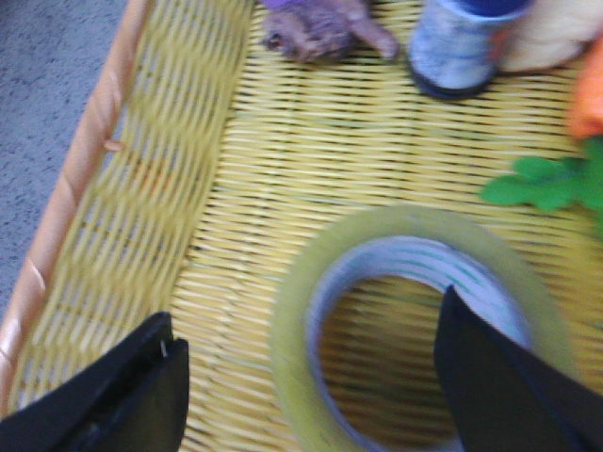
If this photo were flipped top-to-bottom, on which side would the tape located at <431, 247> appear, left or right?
right
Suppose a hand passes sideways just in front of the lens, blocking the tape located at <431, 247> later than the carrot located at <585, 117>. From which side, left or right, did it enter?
right
